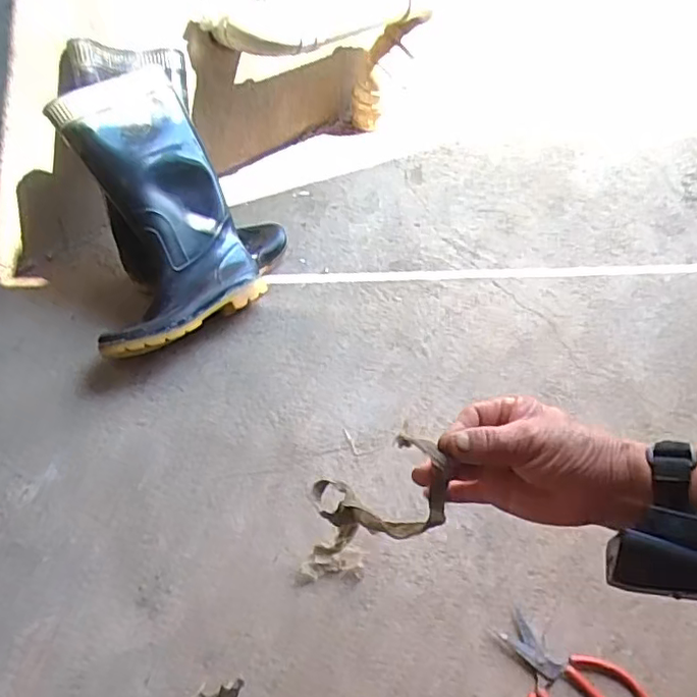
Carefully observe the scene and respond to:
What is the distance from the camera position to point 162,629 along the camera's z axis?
2.249 feet

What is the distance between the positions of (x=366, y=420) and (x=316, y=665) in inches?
12.26

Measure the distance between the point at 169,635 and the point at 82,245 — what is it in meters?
0.625

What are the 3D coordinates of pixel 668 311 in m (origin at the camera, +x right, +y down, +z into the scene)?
(0.499, -0.058, 0.976)

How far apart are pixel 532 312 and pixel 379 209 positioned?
0.333 metres

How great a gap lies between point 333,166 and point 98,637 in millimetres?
852

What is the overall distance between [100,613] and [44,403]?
1.031 feet

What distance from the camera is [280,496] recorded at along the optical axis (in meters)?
0.788

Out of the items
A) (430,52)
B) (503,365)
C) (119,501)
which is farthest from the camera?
(430,52)

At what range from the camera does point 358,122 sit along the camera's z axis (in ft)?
3.996

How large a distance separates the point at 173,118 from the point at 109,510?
1.753 ft

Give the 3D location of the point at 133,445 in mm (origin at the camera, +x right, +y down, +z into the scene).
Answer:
(-284, 129, 828)

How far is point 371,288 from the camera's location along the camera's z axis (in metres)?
1.001

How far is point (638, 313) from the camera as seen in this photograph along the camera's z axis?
97.2cm

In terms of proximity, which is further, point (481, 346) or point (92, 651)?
point (481, 346)

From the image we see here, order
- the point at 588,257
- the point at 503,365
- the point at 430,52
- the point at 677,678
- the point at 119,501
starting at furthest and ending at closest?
1. the point at 430,52
2. the point at 588,257
3. the point at 503,365
4. the point at 119,501
5. the point at 677,678

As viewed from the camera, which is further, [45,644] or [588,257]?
[588,257]

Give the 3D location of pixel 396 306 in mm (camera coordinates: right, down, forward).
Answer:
(76, -66, 979)

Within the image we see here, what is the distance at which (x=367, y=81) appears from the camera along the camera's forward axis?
3.801ft

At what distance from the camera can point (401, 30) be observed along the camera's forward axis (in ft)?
3.473

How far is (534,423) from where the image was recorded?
411 millimetres

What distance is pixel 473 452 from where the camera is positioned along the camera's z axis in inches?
15.90

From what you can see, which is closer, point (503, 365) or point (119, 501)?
point (119, 501)
